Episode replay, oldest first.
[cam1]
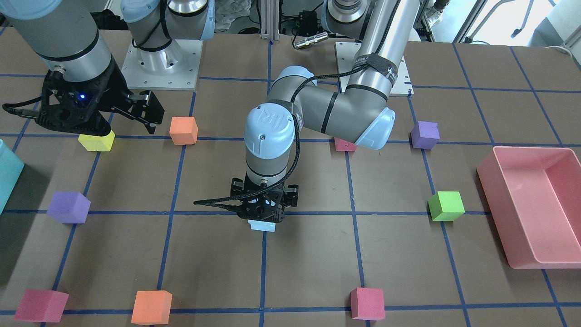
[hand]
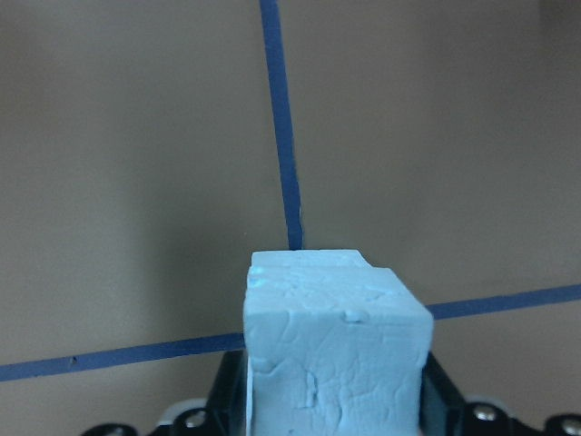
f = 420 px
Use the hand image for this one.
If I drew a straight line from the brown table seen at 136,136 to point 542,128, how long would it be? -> about 23 cm
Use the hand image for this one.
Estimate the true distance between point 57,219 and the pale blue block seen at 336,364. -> about 18 cm
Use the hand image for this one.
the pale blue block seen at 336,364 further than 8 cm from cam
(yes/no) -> yes
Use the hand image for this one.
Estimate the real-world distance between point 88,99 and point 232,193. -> about 9 cm
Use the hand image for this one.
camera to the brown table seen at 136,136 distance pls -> about 23 cm
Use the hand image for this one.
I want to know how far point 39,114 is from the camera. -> about 23 cm
